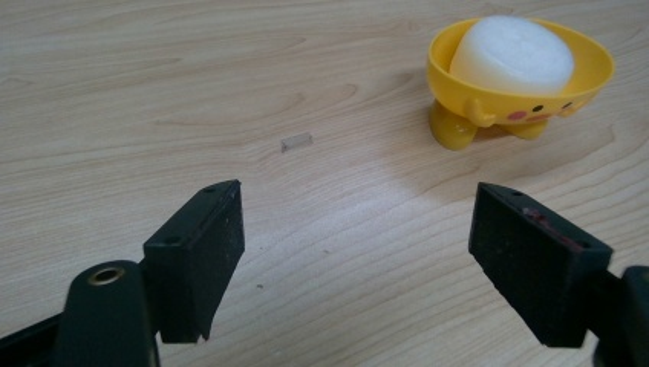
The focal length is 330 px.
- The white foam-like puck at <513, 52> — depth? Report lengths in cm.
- 18.5 cm.
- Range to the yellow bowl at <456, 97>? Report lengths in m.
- 0.190 m.
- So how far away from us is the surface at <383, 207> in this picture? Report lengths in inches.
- 7.8 in.
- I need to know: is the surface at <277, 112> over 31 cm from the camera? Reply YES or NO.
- NO.
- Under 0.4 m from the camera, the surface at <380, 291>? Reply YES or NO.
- YES.
